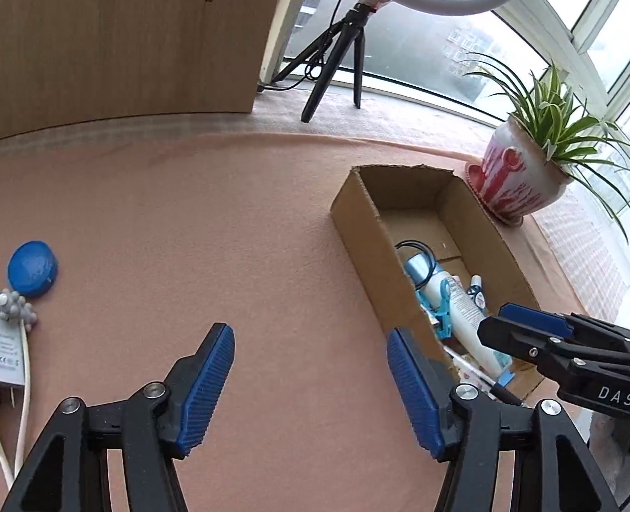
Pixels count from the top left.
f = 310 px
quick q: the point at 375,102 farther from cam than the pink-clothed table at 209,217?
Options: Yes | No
Yes
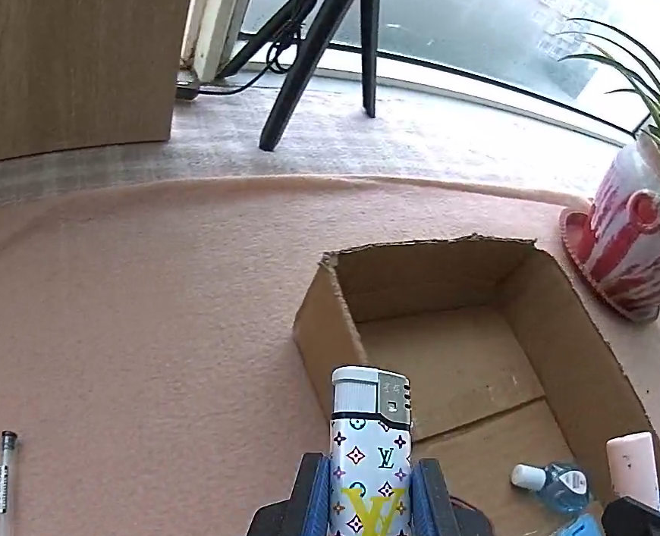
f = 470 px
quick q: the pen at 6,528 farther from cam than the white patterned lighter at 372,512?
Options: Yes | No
Yes
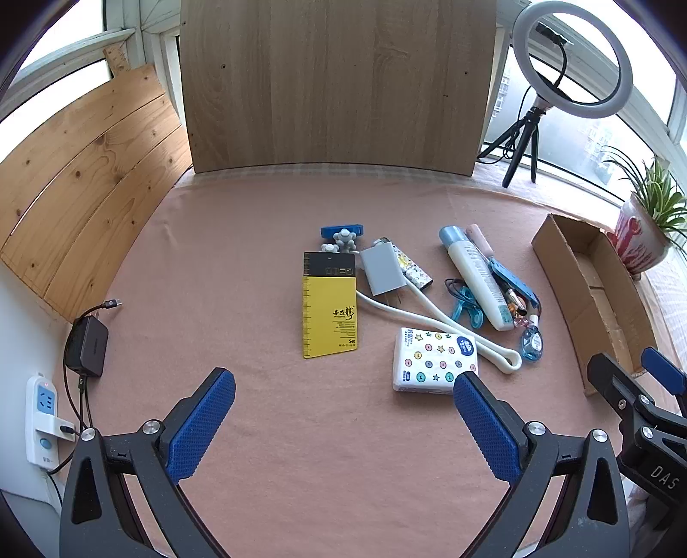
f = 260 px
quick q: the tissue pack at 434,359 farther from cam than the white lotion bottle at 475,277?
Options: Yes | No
No
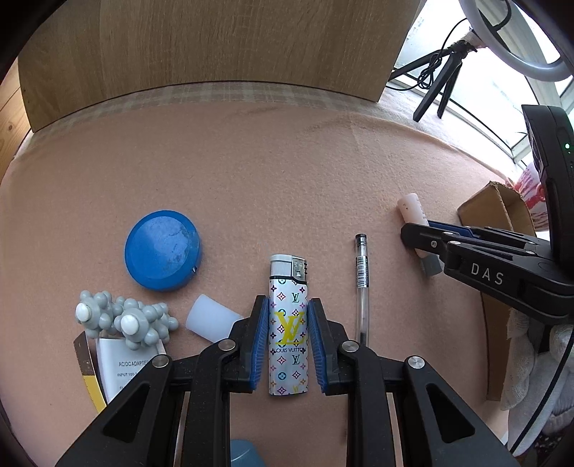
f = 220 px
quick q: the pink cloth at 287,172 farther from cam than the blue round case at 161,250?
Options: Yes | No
Yes
